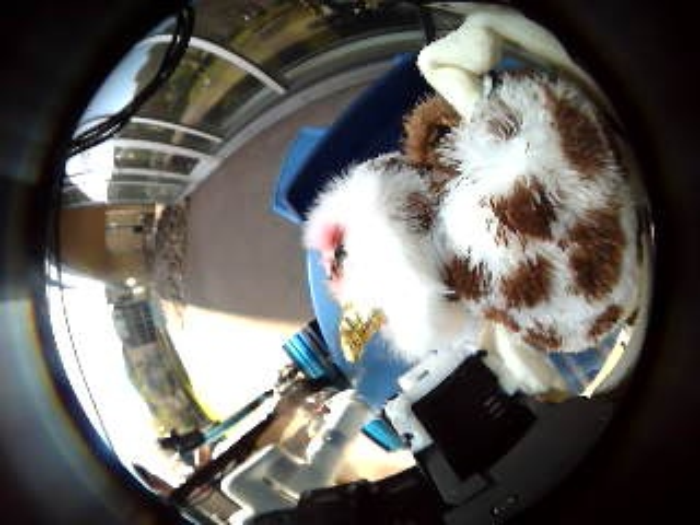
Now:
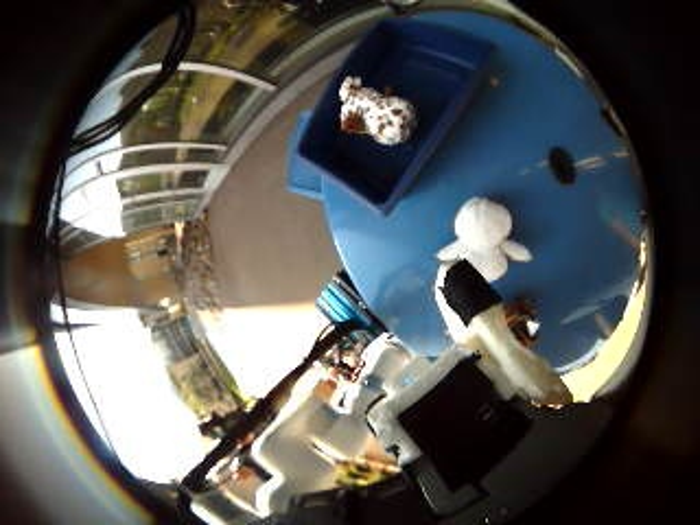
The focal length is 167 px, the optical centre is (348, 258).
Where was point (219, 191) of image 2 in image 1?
[205, 183]
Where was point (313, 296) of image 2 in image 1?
[280, 318]
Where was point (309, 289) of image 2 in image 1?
[276, 309]
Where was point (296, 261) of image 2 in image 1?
[268, 276]
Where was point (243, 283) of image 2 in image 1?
[211, 284]
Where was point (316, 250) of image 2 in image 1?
[290, 269]
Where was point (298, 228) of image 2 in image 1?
[276, 243]
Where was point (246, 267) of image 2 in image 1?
[216, 269]
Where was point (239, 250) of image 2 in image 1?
[212, 250]
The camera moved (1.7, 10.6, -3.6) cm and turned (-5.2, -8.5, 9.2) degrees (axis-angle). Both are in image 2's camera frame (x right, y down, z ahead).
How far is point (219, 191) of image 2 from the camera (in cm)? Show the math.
Match in image 1: (205, 183)
Lens distortion: too large to triangulate
Depth ≈ 247.9 cm
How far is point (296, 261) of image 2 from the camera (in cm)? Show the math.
Match in image 1: (268, 276)
Lens distortion: small
Corrected for the turn = (268, 276) rotated by (5.2, 8.5, -9.2) degrees = (299, 270)
Parallax in y = 270 − 261 = 9 px, too small to triangulate
Depth ≈ 169.2 cm
